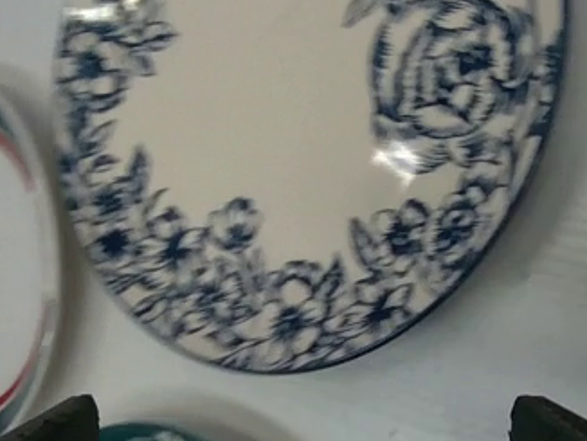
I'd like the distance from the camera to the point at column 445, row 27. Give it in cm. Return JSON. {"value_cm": 23.9}
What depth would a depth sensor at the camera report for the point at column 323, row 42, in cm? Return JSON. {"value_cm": 26.5}
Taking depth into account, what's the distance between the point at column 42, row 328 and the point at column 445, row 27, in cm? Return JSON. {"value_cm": 21.3}
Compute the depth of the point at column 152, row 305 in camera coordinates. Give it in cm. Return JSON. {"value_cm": 28.5}
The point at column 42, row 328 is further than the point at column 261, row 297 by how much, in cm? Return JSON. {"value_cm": 5.2}
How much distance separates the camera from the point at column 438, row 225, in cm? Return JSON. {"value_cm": 22.7}
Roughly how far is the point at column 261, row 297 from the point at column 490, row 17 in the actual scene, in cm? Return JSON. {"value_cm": 12.4}
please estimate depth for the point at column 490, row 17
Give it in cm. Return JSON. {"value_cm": 22.8}
